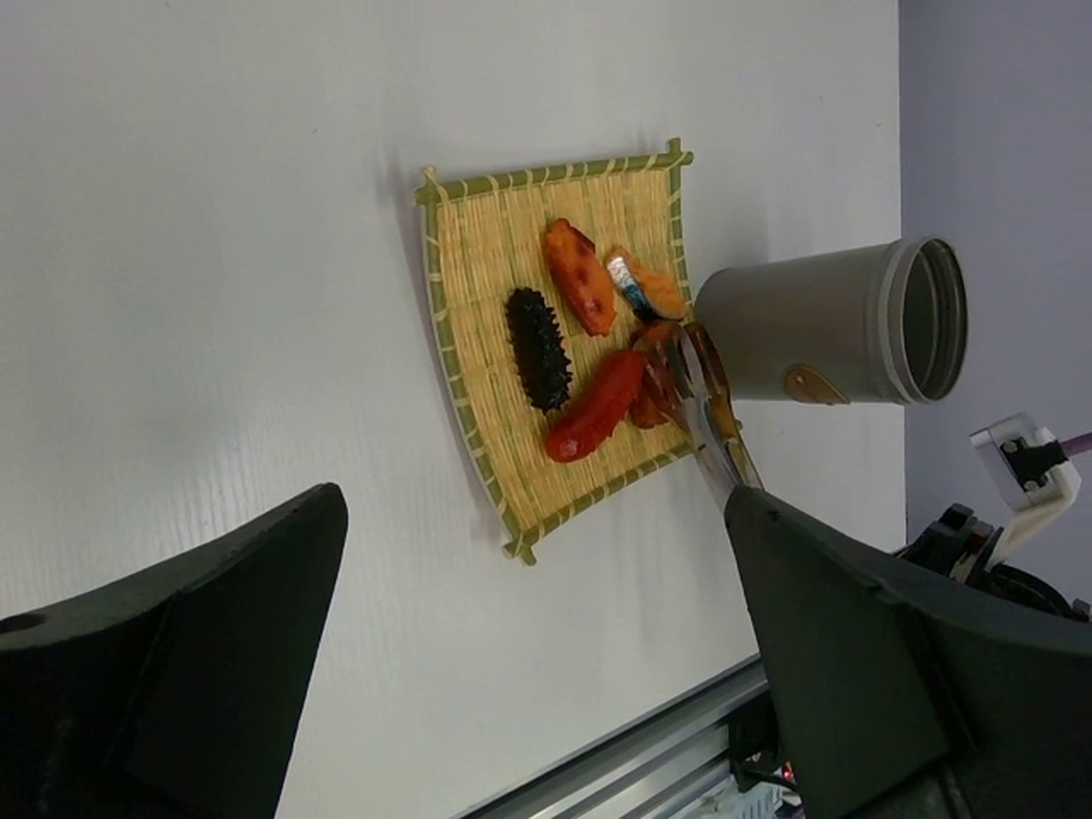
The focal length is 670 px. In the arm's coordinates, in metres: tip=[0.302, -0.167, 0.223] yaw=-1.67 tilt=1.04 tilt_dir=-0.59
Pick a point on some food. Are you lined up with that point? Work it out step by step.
Food: pixel (577, 272)
Spot straight below the gripper: (264, 453)
Error right in the image ~ 0.172 m
Error up in the image ~ 0.106 m
Image right, in the arm's axes = (cos(yaw), sin(yaw)) = (cos(-1.67), sin(-1.67)) = (-0.099, -0.995)
Image up, in the arm's axes = (-sin(yaw), cos(yaw)) = (0.995, -0.099)
Move = error right * image right + error up * image up = 0.172 * (-0.099, -0.995) + 0.106 * (0.995, -0.099) = (0.088, -0.182) m
Goal = tip + move = (0.302, -0.167) + (0.088, -0.182) = (0.390, -0.349) m
Length of the move = sqrt(0.088**2 + (-0.182)**2) = 0.202 m
Lined up (within 0.02 m)? 0.202 >= 0.02, so no
